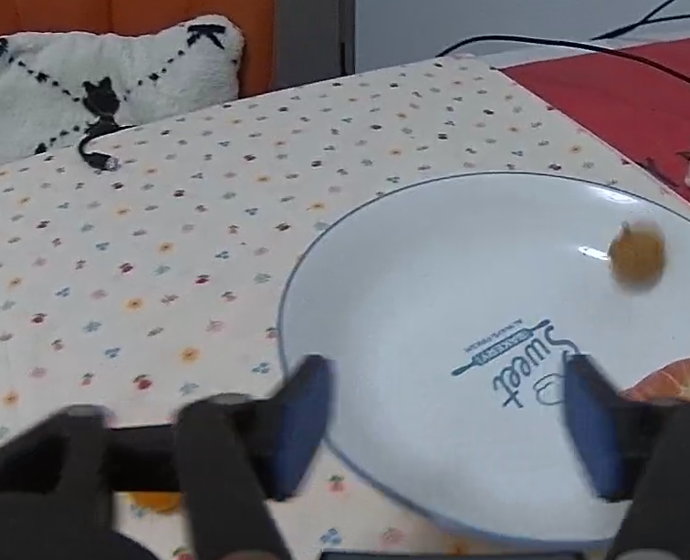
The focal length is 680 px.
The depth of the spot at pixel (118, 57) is 77 centimetres.
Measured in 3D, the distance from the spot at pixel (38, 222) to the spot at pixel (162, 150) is 11 centimetres.
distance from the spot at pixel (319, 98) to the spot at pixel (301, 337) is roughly 29 centimetres
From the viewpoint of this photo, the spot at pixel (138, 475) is 10 centimetres away.
